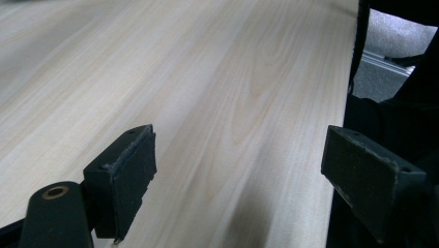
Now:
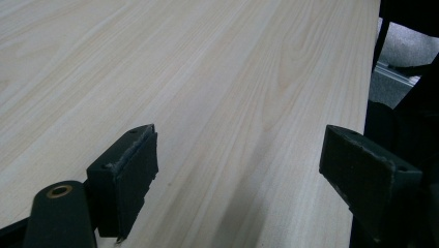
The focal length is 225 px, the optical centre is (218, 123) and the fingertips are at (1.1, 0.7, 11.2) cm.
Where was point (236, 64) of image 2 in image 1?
[206, 74]
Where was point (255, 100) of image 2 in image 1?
[225, 111]
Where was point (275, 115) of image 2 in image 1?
[247, 125]
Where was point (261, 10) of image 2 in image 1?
[234, 15]
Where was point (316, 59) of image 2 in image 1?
[291, 63]
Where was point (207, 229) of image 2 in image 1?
out of view
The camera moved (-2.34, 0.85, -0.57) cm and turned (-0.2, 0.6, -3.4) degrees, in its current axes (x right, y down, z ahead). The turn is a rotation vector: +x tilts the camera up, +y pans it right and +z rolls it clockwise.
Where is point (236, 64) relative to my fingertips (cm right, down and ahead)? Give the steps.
In image 1: (206, 74)
Lens distortion: small
Without the rotation = (206, 74) rotated by (0.2, -0.6, 3.4) degrees = (207, 72)
Disparity in x = 207 - 236 = -29 px
Pixels from centre = 207 - 218 = -11 px
Depth = (focal length * move right - pixels from centre * move ahead) / disparity = (225 * (-2.34) - (-11) * (-0.57)) / (-29) = (-526.5 - 6.27) / (-29) = -532.77 / (-29) = 18.4 cm
Right of the camera = (x - centre x) * depth / focal length = (236 - 218) * 18.4 / 225 = 1.5 cm
Down from the camera = (y - centre y) * depth / focal length = (64 - 123) * 18.4 / 225 = -4.8 cm
Offset = (right, down, depth) - fingertips = (1.5, -4.8, 18.4) - (1.1, 0.7, 11.2) = (0.4, -5.5, 7.2) cm
Between the fingers? no
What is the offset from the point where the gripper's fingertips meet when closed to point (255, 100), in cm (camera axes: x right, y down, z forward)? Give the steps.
In image 1: (225, 111)
Lens distortion: small
Without the rotation = (225, 111) rotated by (0.2, -0.6, 3.4) degrees = (223, 111)
Disparity in x = 223 - 255 = -32 px
Pixels from centre = 223 - 218 = 5 px
Depth = (focal length * move right - pixels from centre * move ahead) / disparity = (225 * (-2.34) - 5 * (-0.57)) / (-32) = (-526.5 - (-2.85)) / (-32) = -523.65 / (-32) = 16.4 cm
Right of the camera = (x - centre x) * depth / focal length = (255 - 218) * 16.4 / 225 = 2.7 cm
Down from the camera = (y - centre y) * depth / focal length = (100 - 123) * 16.4 / 225 = -1.7 cm
Offset = (right, down, depth) - fingertips = (2.7, -1.7, 16.4) - (1.1, 0.7, 11.2) = (1.6, -2.4, 5.2) cm
Between the fingers? no
